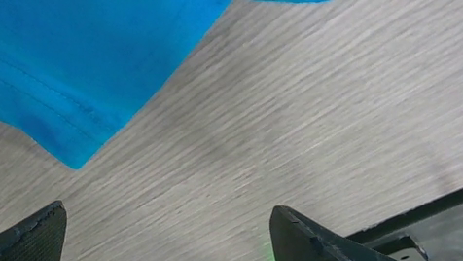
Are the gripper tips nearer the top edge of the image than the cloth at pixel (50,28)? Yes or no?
no
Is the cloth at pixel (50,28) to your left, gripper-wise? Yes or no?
yes
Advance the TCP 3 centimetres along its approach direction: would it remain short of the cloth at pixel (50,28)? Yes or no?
no
